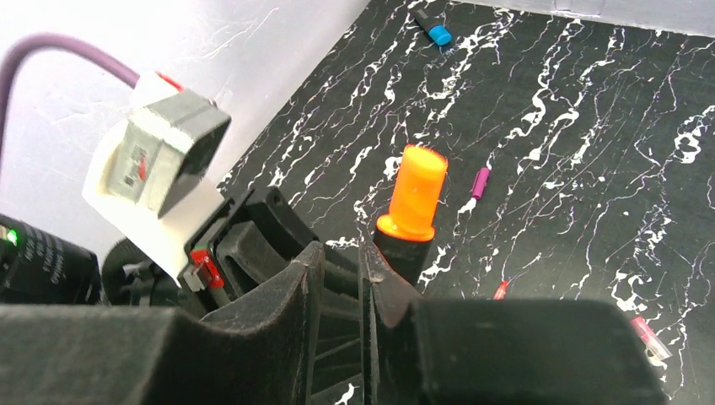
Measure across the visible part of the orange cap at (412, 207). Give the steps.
Actual span ~ 4.1 cm
Endpoints: (402, 239), (431, 150)
Apparent span = sqrt((431 - 402)**2 + (239 - 150)**2) = 94 px
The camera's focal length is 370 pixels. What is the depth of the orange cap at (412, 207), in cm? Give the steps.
Depth = focal length * actual span / apparent span = 370 * 4.1 / 94 = 16.1 cm
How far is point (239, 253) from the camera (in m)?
0.151
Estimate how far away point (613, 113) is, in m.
0.464
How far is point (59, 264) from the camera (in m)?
0.161
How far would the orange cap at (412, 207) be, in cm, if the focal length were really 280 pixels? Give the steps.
Depth = focal length * actual span / apparent span = 280 * 4.1 / 94 = 12.2 cm
